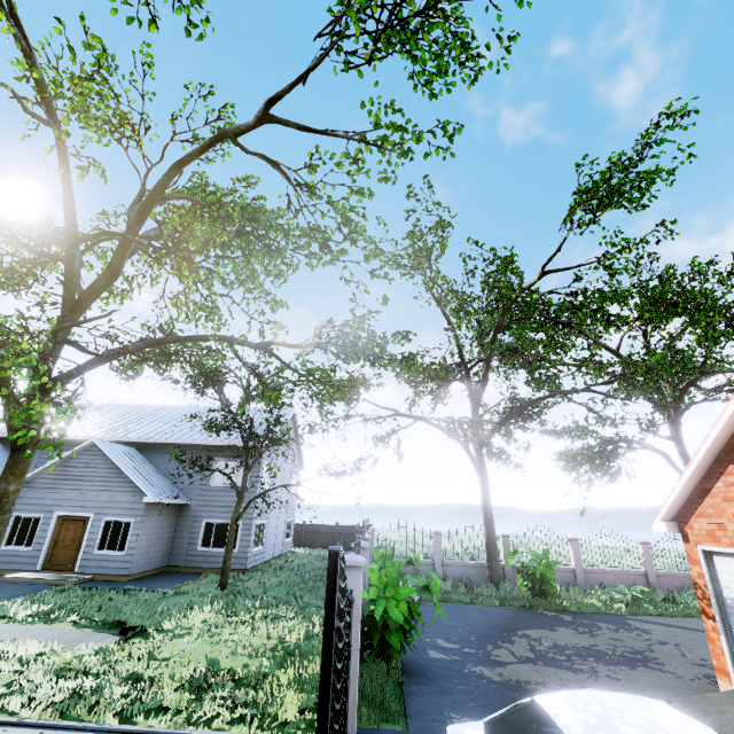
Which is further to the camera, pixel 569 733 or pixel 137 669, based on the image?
pixel 137 669

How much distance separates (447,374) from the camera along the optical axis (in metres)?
22.0

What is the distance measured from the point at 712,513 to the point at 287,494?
2223 centimetres

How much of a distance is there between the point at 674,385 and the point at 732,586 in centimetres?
1730

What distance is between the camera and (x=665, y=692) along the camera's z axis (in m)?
7.77

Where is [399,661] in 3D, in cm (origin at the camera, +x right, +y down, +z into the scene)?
(77, 693, 865)

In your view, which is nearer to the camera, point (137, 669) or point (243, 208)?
point (137, 669)

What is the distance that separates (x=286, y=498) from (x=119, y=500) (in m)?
10.8

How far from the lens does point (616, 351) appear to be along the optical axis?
19672 mm

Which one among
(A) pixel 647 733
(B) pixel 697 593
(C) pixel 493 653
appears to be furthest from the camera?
(C) pixel 493 653

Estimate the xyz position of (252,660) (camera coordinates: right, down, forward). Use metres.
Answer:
(-2.48, 6.37, 7.98)

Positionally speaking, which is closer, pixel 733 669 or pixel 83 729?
pixel 83 729

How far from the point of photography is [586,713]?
3.79 m

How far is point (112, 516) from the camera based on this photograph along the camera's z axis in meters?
15.7

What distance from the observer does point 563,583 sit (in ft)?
56.5

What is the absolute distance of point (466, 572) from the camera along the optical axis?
17.5 m

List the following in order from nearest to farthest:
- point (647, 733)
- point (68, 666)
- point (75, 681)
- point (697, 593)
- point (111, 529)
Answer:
point (647, 733) < point (75, 681) < point (68, 666) < point (697, 593) < point (111, 529)

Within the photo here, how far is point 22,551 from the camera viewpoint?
15297 mm

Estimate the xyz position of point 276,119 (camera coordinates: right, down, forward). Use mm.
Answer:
(-1879, -5159, 7660)

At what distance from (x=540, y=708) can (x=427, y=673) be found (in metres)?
4.78

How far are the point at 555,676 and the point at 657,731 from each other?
6.18 metres

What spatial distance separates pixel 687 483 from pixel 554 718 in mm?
6945

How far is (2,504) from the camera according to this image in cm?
803
